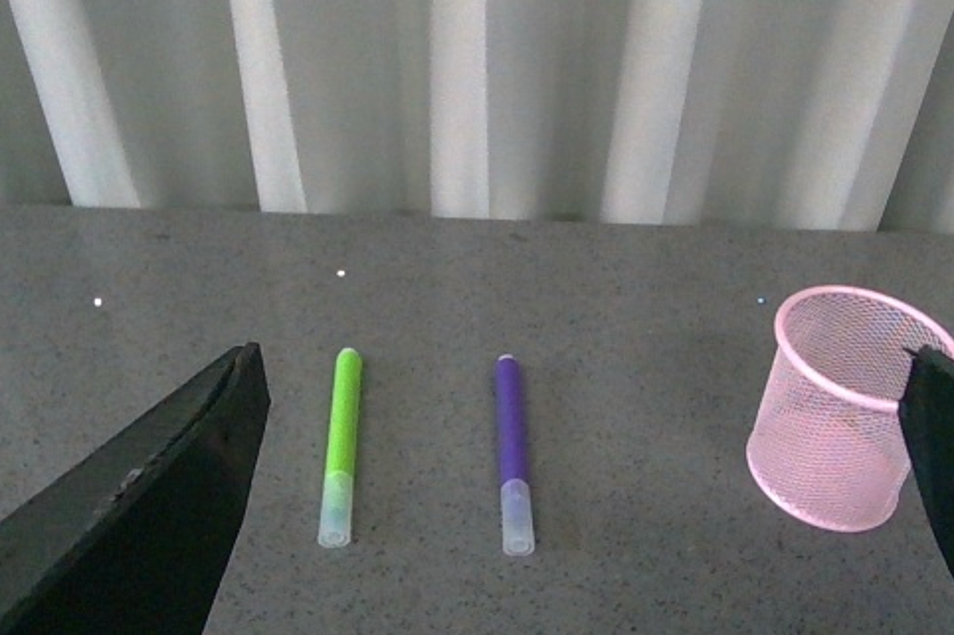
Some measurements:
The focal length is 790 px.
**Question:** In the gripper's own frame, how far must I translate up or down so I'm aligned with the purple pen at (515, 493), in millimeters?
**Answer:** Go 262 mm down.

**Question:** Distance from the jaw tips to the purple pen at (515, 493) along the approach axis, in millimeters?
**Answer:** I'd say 206 mm.

